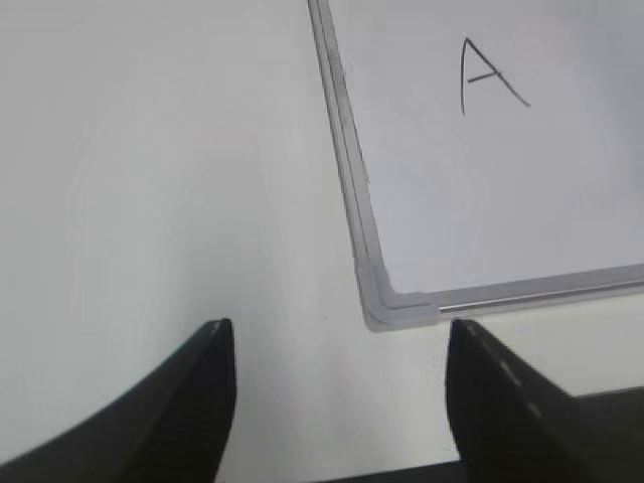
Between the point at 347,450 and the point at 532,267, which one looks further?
the point at 532,267

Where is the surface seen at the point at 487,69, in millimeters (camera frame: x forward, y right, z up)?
(443, 147, 138)

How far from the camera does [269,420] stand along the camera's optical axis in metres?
0.308

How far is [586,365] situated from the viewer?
1.046 ft

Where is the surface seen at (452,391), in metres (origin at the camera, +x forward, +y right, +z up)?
(0.113, 0.029, -0.038)

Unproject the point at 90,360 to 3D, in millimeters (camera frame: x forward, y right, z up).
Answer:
(329, -153, -89)

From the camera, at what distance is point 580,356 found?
1.056 ft

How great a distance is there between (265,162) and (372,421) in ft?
0.703

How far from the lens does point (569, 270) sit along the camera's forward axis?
34.8 cm

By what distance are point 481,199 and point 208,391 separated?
32.0 cm

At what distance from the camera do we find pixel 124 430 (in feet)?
0.242

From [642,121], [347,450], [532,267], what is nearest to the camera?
[347,450]

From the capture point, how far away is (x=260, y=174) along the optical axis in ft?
1.314

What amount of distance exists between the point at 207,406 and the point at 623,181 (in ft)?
1.266

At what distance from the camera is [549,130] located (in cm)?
40.8

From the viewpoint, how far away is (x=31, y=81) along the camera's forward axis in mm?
460

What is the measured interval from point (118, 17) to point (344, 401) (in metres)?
0.429

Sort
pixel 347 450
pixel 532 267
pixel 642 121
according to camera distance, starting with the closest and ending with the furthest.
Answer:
pixel 347 450, pixel 532 267, pixel 642 121

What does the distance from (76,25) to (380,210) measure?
0.363 meters

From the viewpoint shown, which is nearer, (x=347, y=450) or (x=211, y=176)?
(x=347, y=450)

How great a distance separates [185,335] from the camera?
33.6 cm

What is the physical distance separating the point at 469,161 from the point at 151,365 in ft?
0.916

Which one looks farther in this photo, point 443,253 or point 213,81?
point 213,81
